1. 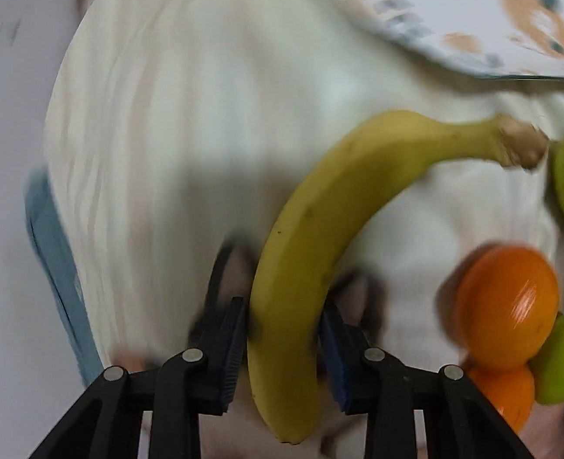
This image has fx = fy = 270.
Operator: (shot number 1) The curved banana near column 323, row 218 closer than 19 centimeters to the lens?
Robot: Yes
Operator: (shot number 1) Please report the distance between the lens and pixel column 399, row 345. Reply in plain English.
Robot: Its depth is about 12.1 centimeters.
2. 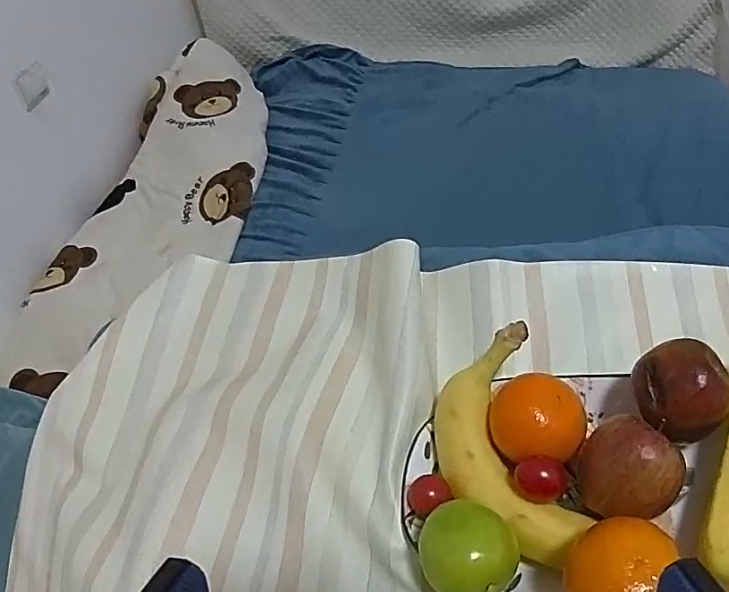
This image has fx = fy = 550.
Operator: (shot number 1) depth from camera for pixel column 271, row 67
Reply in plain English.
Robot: 12.6 centimeters, roughly.
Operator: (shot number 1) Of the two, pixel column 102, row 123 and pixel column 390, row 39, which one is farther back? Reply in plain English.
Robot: I'd go with pixel column 102, row 123.
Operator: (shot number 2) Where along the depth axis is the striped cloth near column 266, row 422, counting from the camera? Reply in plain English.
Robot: Roughly 35.3 centimeters from the viewpoint.
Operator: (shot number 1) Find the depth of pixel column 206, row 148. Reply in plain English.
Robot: Pixel column 206, row 148 sits about 14.1 centimeters away.
